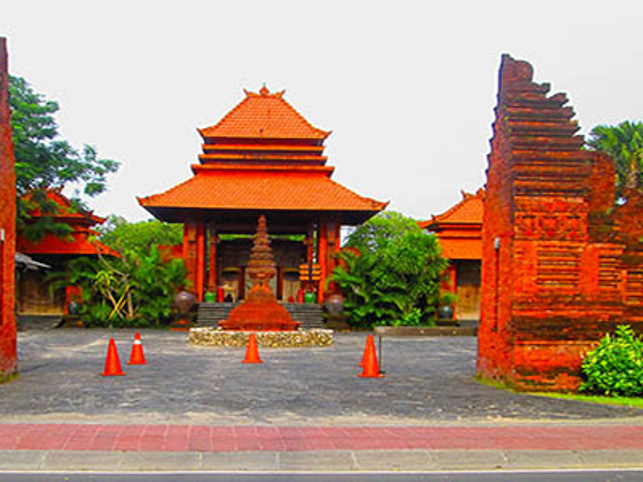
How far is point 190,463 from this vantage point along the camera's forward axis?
613cm

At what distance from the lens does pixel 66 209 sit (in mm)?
30187

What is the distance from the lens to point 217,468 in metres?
6.08

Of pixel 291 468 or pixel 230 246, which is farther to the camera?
pixel 230 246

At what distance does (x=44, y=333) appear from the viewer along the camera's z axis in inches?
948

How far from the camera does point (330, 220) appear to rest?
28666 mm

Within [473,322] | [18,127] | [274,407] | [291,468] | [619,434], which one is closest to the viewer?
[291,468]

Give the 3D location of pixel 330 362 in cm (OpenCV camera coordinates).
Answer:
(16, 236, 1489)

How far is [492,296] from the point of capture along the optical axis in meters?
11.2

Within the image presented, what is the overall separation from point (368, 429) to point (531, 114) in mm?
5393

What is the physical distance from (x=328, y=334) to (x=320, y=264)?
27.2 ft

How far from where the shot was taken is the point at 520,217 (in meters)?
10.3

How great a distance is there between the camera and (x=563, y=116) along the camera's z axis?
10.7 m

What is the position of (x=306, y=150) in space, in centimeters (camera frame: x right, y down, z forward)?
(-62, -360, 3029)

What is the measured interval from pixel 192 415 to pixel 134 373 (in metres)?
4.27

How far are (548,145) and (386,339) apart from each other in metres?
13.7

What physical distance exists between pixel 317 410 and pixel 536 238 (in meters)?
3.86

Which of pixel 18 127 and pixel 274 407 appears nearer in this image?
pixel 274 407

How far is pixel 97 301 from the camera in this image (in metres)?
27.3

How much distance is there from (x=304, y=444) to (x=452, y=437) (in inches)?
55.0

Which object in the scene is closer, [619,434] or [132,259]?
[619,434]

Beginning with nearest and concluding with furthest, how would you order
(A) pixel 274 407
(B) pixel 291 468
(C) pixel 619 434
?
1. (B) pixel 291 468
2. (C) pixel 619 434
3. (A) pixel 274 407

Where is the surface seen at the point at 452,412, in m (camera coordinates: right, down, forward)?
(1.48, 1.94, 8.74)
